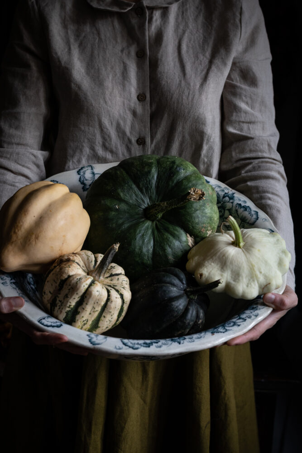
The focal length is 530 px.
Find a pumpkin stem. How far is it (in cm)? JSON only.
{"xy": [172, 204], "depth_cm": 74.1}
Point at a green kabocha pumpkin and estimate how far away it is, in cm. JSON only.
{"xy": [150, 212], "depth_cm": 76.4}
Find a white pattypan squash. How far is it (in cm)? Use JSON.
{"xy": [240, 261], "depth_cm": 70.9}
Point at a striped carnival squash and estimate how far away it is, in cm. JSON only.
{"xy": [87, 291], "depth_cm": 66.9}
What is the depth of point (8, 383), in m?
0.907
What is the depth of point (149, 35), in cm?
93.4
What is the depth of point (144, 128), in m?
0.938
